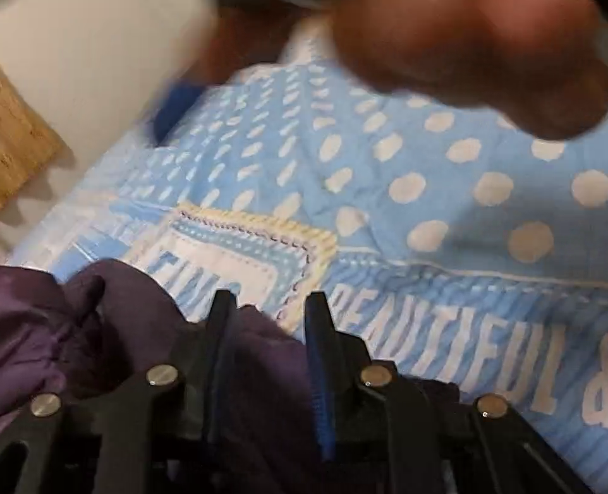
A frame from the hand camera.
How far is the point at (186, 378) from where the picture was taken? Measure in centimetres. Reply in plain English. Somewhere near 8.3cm.
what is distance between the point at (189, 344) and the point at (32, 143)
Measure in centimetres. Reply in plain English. Looks like 180.7cm.
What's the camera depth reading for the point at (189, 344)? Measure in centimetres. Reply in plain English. 9.5cm from the camera.
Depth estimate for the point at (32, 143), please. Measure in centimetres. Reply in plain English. The camera is 137.7cm from the point at (32, 143).
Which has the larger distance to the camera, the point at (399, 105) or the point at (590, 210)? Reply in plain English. I think the point at (399, 105).
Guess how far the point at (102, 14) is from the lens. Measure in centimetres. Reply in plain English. 153.0cm or so.
